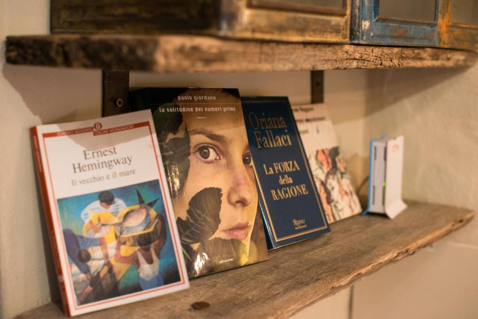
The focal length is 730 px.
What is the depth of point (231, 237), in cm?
86.8
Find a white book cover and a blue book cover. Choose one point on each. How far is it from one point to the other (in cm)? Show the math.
White book cover: at (326, 161), depth: about 107.5 cm
Blue book cover: at (282, 172), depth: about 96.4 cm
Offset in the image plane: about 7.3 cm
Depth offset = 107.5 - 96.4 = 11.1 cm
Distance = sqrt(offset in the image plane^2 + depth offset^2) = sqrt(7.3^2 + 11.1^2) = 13.3 cm
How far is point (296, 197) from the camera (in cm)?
96.7
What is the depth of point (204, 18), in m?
0.69
